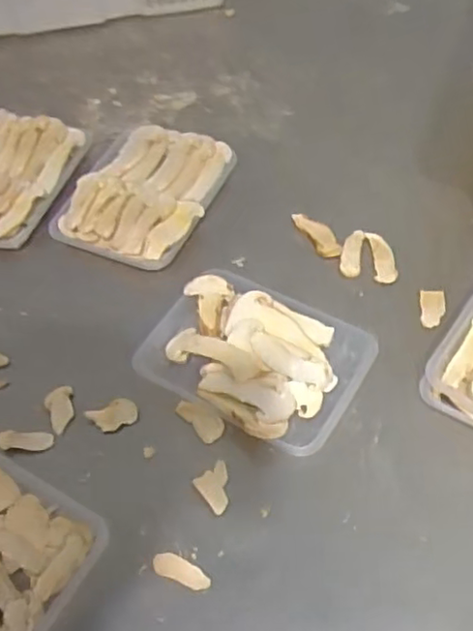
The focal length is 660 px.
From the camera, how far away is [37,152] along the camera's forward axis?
710 millimetres

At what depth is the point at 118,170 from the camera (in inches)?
26.93

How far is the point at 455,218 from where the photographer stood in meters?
0.660

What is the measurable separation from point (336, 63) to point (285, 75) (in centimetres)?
5.8

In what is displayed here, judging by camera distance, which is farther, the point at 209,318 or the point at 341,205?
the point at 341,205

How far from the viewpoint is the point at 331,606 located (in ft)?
1.493

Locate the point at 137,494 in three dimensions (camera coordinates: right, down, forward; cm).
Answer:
(-7.9, 14.2, 51.3)

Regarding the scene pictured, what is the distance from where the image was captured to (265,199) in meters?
0.684

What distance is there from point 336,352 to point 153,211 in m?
0.228

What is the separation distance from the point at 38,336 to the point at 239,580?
11.40 inches

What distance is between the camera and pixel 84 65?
839 millimetres

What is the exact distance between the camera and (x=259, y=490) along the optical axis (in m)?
0.504

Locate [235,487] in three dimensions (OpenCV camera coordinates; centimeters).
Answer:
(-0.1, 13.6, 50.9)

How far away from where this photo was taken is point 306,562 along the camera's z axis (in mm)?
472

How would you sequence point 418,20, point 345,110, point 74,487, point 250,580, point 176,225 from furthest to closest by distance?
point 418,20 → point 345,110 → point 176,225 → point 74,487 → point 250,580

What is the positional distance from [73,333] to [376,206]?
322mm

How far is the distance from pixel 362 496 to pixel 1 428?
0.303 metres

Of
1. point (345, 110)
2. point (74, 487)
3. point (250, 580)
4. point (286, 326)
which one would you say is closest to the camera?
point (250, 580)

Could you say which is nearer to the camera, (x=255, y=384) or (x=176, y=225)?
(x=255, y=384)

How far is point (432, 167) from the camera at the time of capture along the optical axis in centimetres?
68.5

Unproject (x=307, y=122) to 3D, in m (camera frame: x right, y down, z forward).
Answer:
(0.077, -0.208, 0.747)

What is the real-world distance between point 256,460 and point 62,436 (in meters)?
0.163

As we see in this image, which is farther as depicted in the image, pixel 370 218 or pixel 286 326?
pixel 370 218
